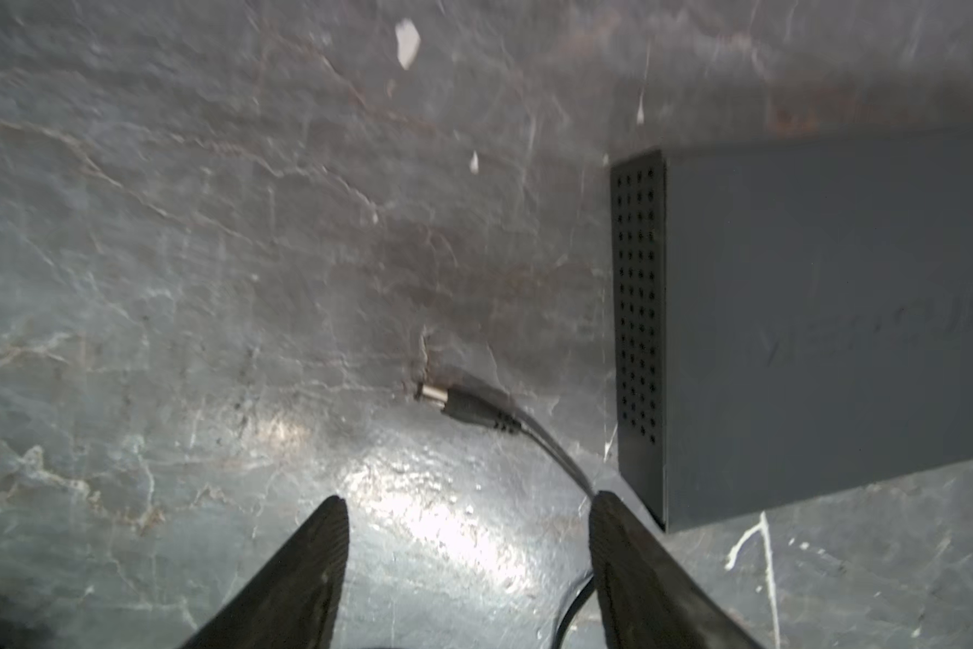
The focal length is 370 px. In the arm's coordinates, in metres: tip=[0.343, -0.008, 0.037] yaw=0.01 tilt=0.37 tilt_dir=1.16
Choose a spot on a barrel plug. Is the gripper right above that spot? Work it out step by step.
Barrel plug: pixel (458, 400)
Spot straight below the gripper: (452, 464)
Gap right in the image ≈ 0.002 m
Gap up in the image ≈ 0.021 m
Image right, in the arm's axes = (cos(yaw), sin(yaw)) = (cos(0.01), sin(0.01)) = (1.000, 0.010)
Image up, in the arm's axes = (-sin(yaw), cos(yaw)) = (-0.010, 1.000)
Move = gap right × image right + gap up × image up = 0.002 × (1.000, 0.010) + 0.021 × (-0.010, 1.000) = (0.002, 0.021) m
New position = tip + move = (0.343, -0.008) + (0.002, 0.021) = (0.345, 0.013) m
Distance to move = √(0.002² + 0.021²) = 0.021 m
Lined up (within 0.02 m)? 0.021 ≥ 0.02, so no
